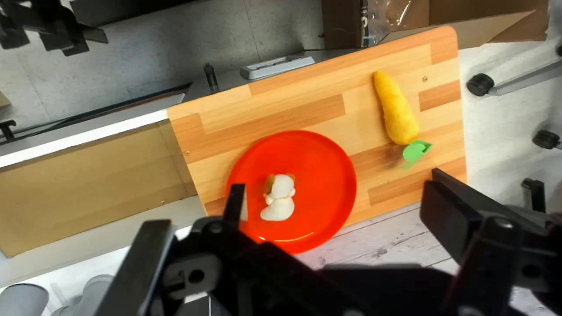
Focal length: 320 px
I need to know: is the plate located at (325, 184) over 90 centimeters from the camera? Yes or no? No
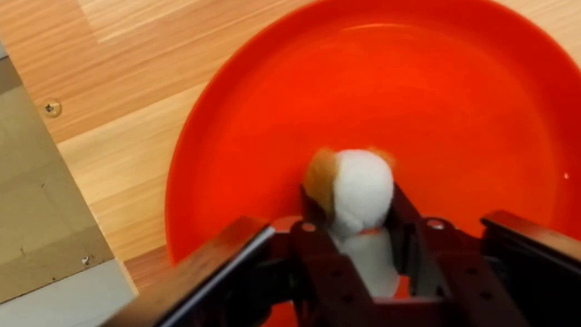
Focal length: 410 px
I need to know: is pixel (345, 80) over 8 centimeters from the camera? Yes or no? Yes
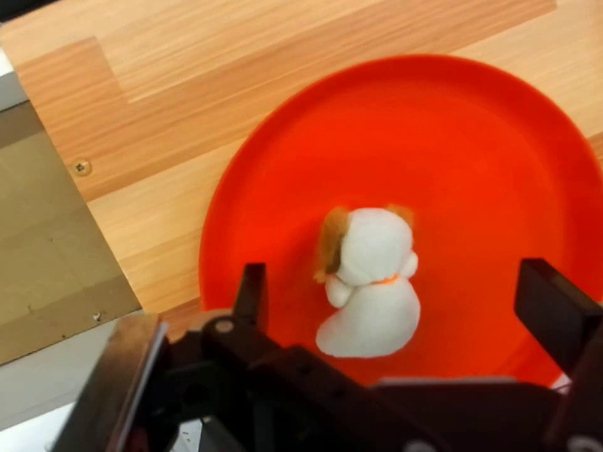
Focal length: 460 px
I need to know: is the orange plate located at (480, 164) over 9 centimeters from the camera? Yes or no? Yes
